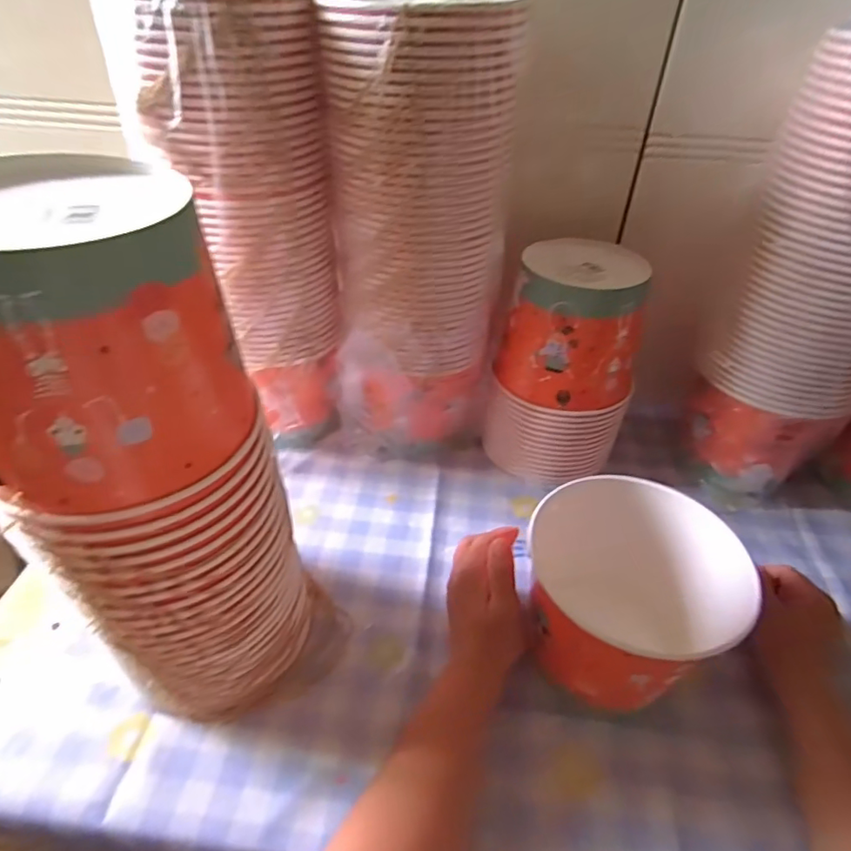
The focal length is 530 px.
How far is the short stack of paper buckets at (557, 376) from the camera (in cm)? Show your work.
Opposite edges: (585, 238), (545, 482)
Actual size ≈ 28.3 cm
Size in pixels = √((585 − 545)² + (482 − 238)²) = 247 px
Distance from the camera = focal length × actual size ÷ size in pixels = 530 × 28.3 ÷ 247 = 60.7 cm
